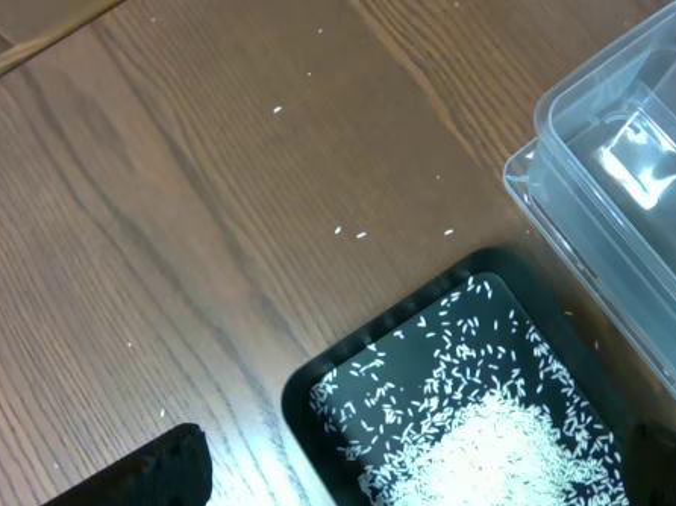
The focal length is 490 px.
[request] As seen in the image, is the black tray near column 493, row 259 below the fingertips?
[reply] no
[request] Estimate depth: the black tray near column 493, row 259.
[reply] 373 millimetres
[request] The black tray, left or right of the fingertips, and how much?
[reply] 62 millimetres right
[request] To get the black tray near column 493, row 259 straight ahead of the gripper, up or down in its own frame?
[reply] down
